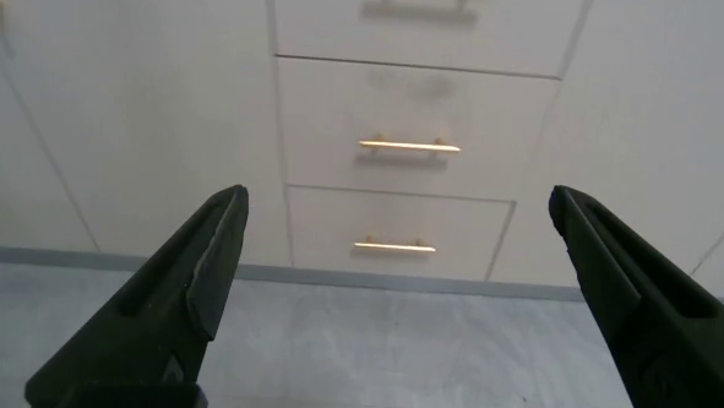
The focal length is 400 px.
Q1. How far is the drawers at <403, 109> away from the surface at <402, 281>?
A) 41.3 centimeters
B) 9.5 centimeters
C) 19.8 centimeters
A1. A

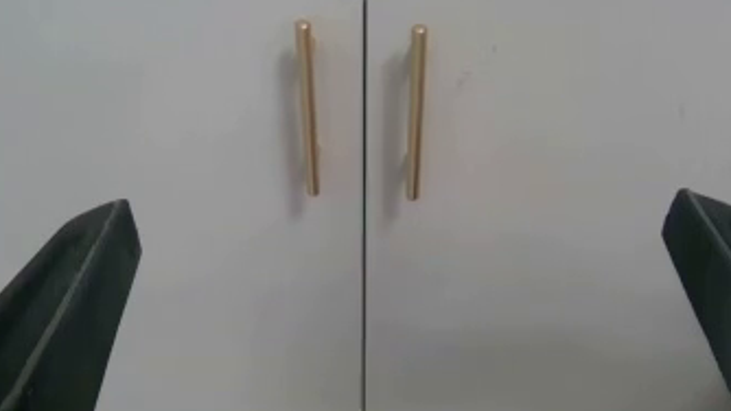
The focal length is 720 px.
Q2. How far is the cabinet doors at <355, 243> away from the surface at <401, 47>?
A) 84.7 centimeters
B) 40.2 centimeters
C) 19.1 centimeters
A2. C

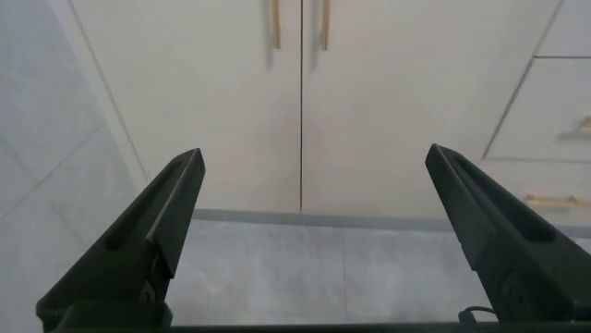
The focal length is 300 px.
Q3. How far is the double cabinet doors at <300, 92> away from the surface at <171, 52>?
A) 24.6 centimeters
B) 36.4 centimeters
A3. A

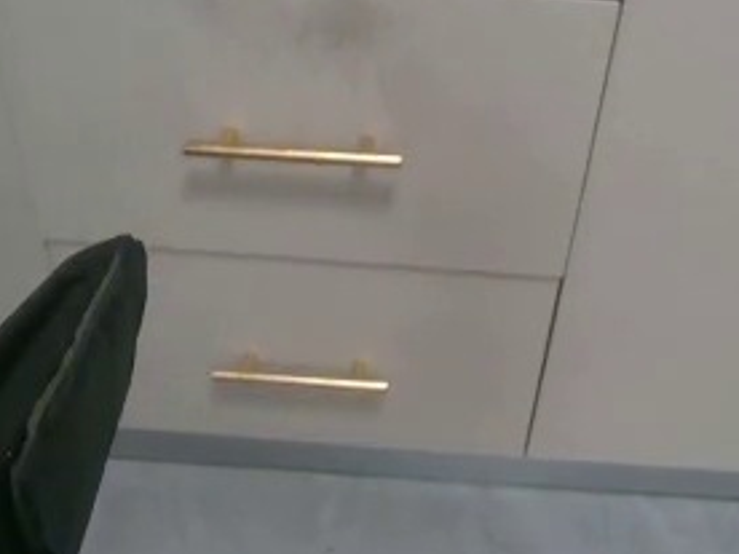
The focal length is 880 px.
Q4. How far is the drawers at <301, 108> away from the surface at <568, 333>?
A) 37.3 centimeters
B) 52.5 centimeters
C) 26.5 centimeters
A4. C

